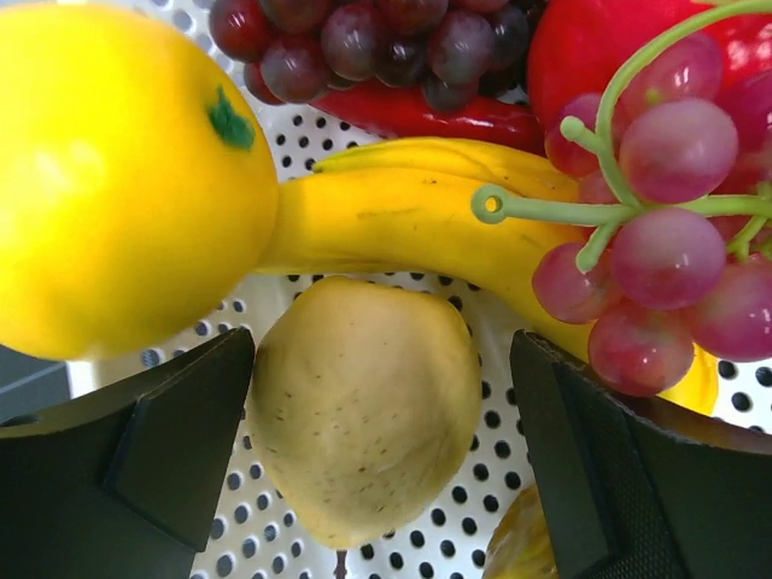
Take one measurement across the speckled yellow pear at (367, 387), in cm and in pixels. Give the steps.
Real size ≈ 7.5 cm
Endpoints: (334, 548), (388, 287)
Size in the image = √((388 - 334)² + (548 - 287)²) = 267 px
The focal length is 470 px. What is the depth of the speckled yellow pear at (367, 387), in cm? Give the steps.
Distance = focal length · real size / size in the image = 470 · 7.5 / 267 = 13.2 cm
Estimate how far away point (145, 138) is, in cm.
9.9
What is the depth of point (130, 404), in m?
0.085
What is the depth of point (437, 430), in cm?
12.7
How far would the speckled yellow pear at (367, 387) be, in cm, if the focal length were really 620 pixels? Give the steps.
Distance = focal length · real size / size in the image = 620 · 7.5 / 267 = 17.4 cm
